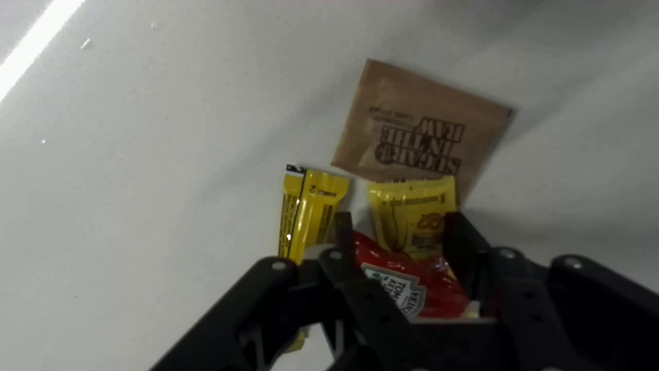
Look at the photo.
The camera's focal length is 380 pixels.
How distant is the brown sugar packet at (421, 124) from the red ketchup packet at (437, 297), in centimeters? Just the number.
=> 8.2
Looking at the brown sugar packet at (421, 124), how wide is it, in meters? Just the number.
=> 0.043
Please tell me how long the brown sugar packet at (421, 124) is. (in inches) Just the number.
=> 2.5
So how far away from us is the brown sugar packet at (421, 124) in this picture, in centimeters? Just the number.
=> 16.2
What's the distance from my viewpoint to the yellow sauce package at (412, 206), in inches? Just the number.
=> 6.8
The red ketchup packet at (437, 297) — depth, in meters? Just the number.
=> 0.180
